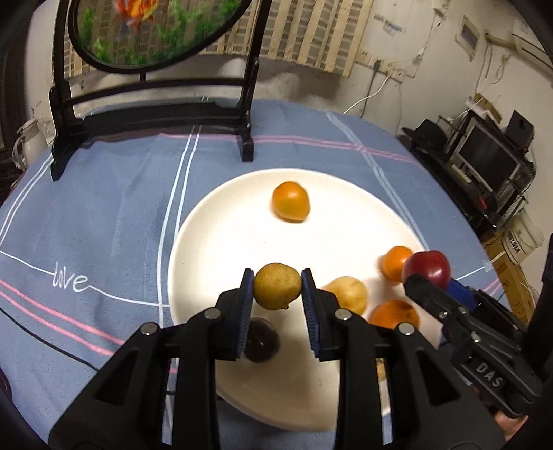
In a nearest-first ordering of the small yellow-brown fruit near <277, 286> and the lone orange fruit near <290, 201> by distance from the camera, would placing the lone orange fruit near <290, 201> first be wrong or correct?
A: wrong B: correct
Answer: A
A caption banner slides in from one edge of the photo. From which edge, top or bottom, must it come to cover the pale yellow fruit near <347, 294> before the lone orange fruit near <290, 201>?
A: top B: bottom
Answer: B
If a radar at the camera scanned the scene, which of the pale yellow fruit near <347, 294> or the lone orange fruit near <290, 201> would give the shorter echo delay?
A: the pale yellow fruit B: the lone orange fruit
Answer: A
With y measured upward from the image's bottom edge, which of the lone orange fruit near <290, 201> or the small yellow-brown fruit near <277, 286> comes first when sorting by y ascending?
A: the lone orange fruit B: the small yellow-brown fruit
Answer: B
